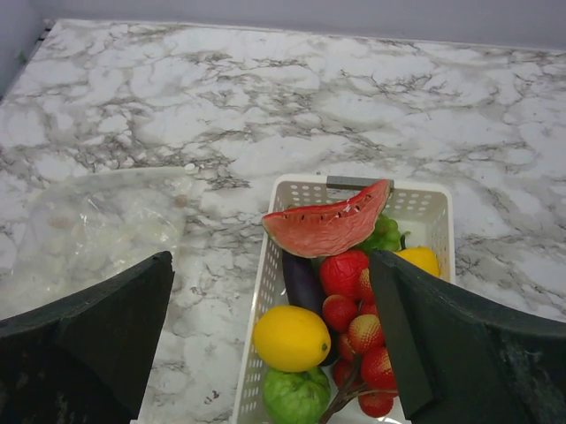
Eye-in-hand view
Operator: With the camera turning leftward, would whatever is at the centre of the current view leave the shot later or earlier than the white basket at (419, 205)?
Robot: Later
Operator: If this photo were flipped top to bottom, which half would the part of the white basket at (419, 205) appear in, right or left?
Robot: Right
